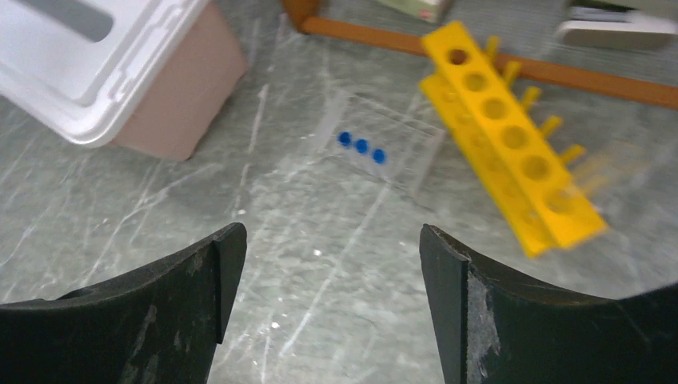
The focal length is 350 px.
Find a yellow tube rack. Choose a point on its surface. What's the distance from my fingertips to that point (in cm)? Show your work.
Where the fingertips would meet: at (331, 234), depth ≈ 14.9 cm
Yellow tube rack: at (506, 123), depth ≈ 30.2 cm
Ahead = object depth − fingertip depth = 30.2 − 14.9 = 15.3 cm
Right of the fingertips ≈ 14.7 cm
Down from the fingertips ≈ -7.7 cm
Distance = √(ahead² + right² + down²) = √(15.3² + 14.7² + (-7.7)²) = 22.6 cm
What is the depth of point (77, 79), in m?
0.330
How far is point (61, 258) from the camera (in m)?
0.474
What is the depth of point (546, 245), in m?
0.343
